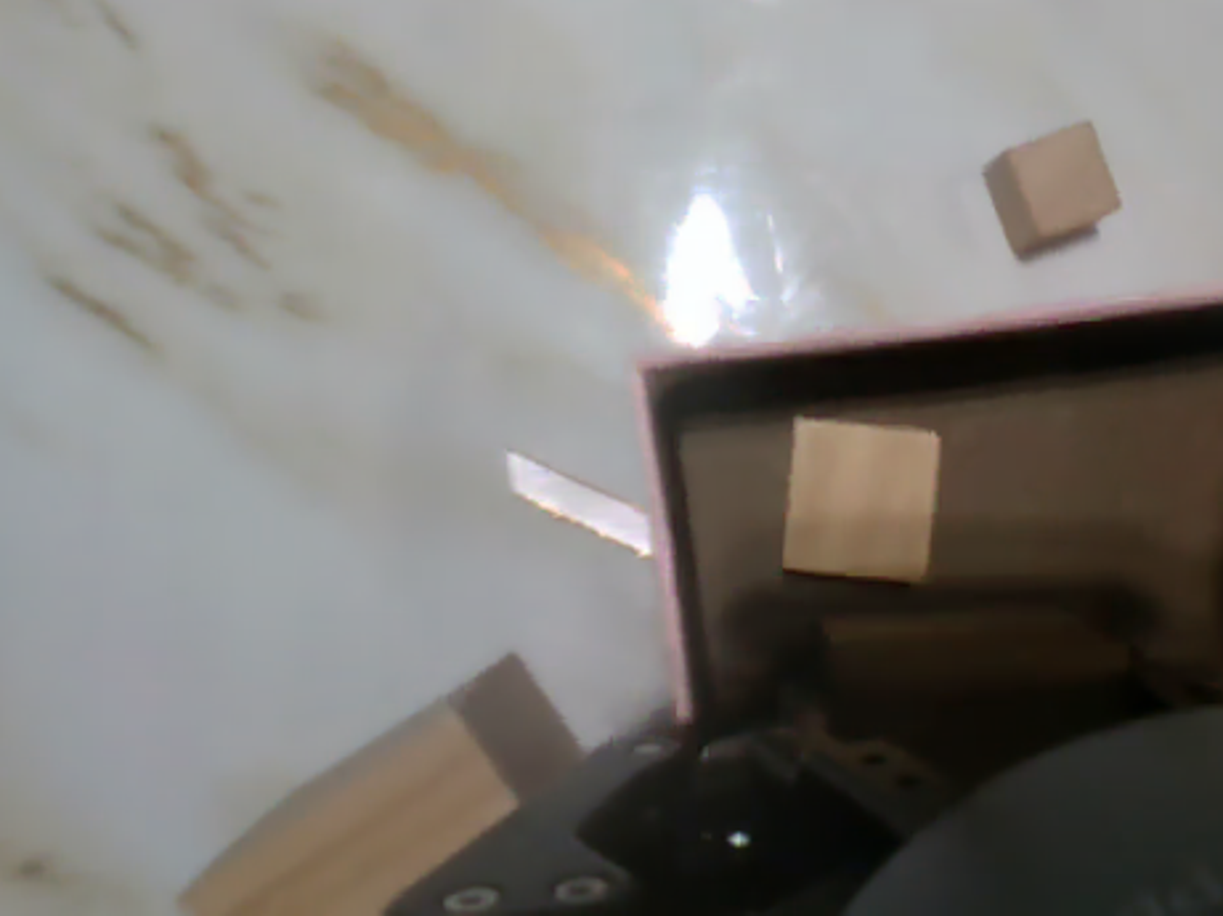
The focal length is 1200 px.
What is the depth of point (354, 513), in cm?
26.8
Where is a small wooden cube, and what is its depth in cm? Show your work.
Pixel: (863, 465)
Edge pixels: (855, 577), (868, 426)
Apparent size = sqrt((868 - 855)**2 + (577 - 426)**2) = 152 px
Actual size ~ 3.0 cm
Depth = focal length * actual size / apparent size = 1200 * 3.0 / 152 = 23.7 cm
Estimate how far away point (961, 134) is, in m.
0.270
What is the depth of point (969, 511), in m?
0.267
